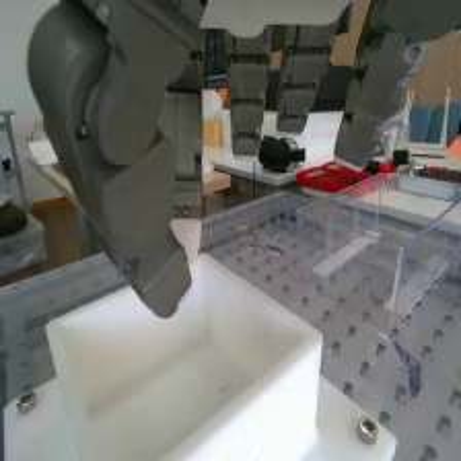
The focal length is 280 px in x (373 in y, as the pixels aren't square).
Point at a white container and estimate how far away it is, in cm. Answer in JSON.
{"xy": [233, 375], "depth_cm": 18.9}
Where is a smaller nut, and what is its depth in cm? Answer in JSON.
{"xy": [367, 429], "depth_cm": 16.4}
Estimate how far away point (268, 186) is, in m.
0.97
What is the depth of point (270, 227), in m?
0.42
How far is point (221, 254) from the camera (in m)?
0.36
